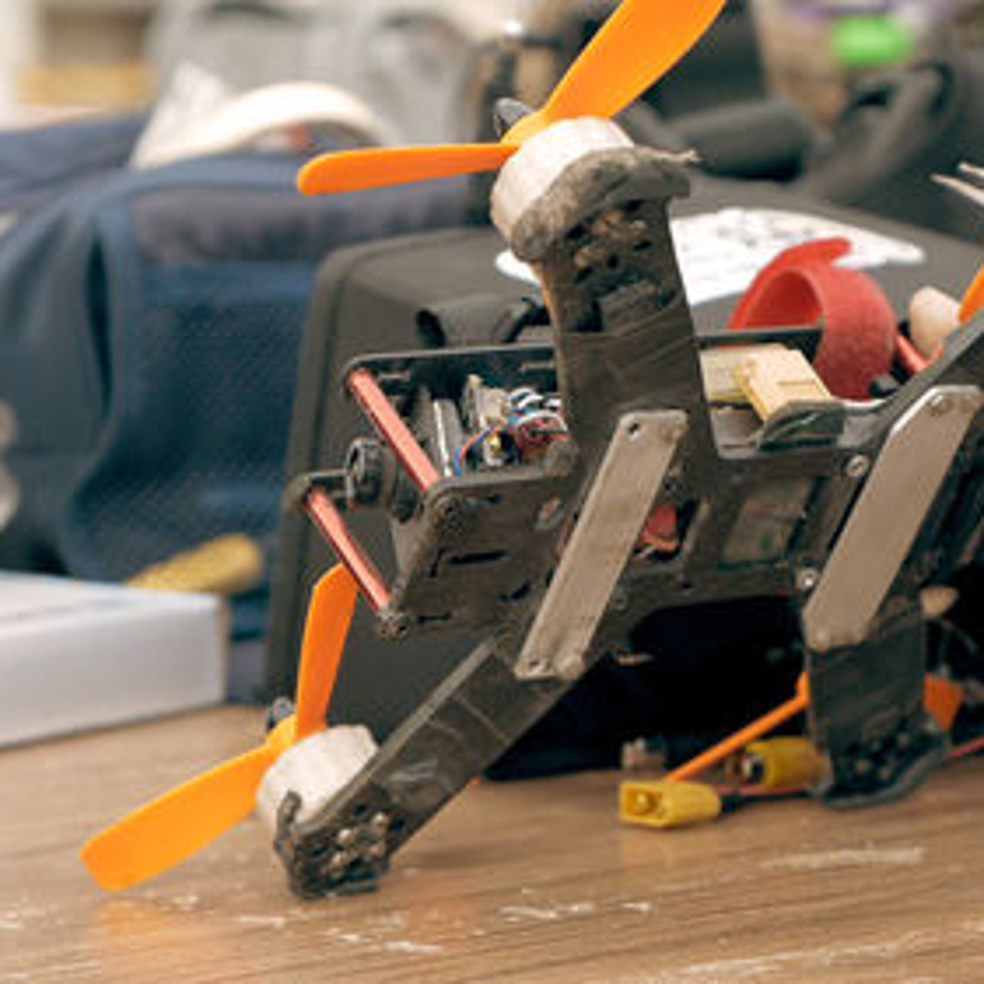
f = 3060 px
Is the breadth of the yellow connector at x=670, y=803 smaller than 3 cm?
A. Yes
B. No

A

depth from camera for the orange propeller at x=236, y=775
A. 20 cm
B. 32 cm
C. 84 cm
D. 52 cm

C

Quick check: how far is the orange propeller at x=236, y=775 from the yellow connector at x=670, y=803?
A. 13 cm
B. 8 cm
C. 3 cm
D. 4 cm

A

